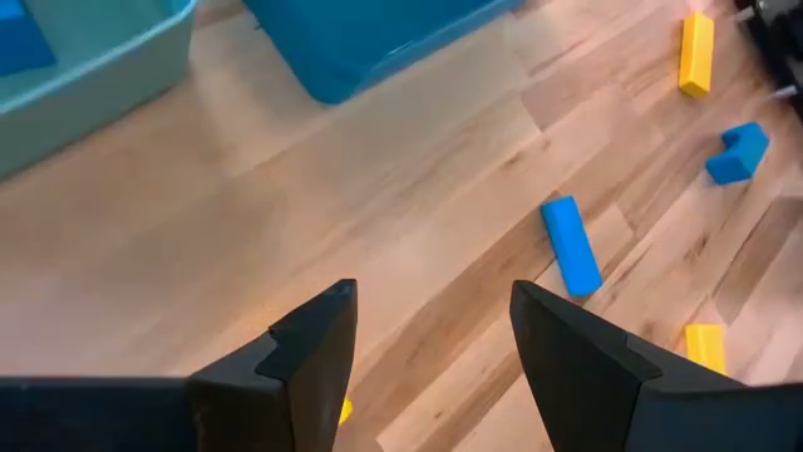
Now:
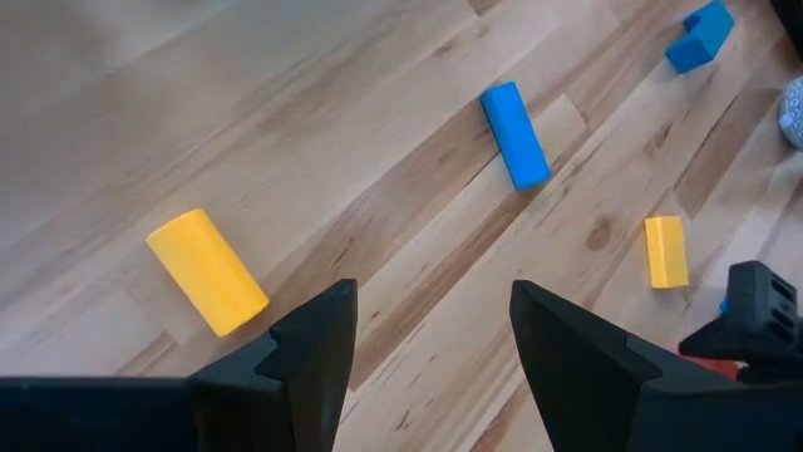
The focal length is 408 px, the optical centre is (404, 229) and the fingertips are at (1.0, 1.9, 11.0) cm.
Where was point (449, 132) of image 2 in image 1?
[512, 240]
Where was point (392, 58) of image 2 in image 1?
[466, 170]
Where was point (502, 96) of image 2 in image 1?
[561, 208]
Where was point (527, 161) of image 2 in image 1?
[580, 269]
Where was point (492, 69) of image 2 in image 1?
[552, 180]
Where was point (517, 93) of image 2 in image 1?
[574, 206]
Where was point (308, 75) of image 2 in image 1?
[394, 186]
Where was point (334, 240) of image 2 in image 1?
[407, 341]
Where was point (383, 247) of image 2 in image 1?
[448, 350]
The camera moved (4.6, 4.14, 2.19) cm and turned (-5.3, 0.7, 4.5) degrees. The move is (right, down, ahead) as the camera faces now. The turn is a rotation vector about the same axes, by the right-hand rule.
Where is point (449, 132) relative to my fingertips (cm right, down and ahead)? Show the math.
Same point in image 1: (512, 240)
Lens distortion: small
Without the rotation = (512, 240) rotated by (5.3, -0.7, -4.5) degrees = (506, 194)
Parallax in y = 194 - 132 = 62 px
Pixels from centre = 194 - 229 = -35 px
Depth = (focal length × move down - pixels from centre × move ahead) / parallax = (408 × 4.14 - (-35) × 2.19) / 62 = (1689.12 - (-76.65)) / 62 = 1765.77 / 62 = 28.5 cm
Right of the camera = (x - centre x) × depth / focal length = (449 - 404) × 28.5 / 408 = 3.1 cm
Down from the camera = (y - centre y) × depth / focal length = (132 - 229) × 28.5 / 408 = -6.8 cm
From the fingertips = (right, down, depth) - fingertips = (3.1, -6.8, 28.5) - (1.0, 1.9, 11.0) = (2.1, -8.7, 17.5) cm
If I closed now, would that point be between the fingertips? no
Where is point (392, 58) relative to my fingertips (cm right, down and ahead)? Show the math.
Same point in image 1: (466, 170)
Lens distortion: small
Without the rotation = (466, 170) rotated by (5.3, -0.7, -4.5) degrees = (456, 126)
Parallax in y = 126 - 58 = 68 px
Pixels from centre = 126 - 229 = -103 px
Depth = (focal length × move down - pixels from centre × move ahead) / parallax = (408 × 4.14 - (-103) × 2.19) / 68 = (1689.12 - (-225.57)) / 68 = 1914.69 / 68 = 28.2 cm
Right of the camera = (x - centre x) × depth / focal length = (392 - 404) × 28.2 / 408 = -0.8 cm
Down from the camera = (y - centre y) × depth / focal length = (58 - 229) × 28.2 / 408 = -11.8 cm
From the fingertips = (right, down, depth) - fingertips = (-0.8, -11.8, 28.2) - (1.0, 1.9, 11.0) = (-1.8, -13.7, 17.2) cm
If I closed now, would that point be between the fingertips? no
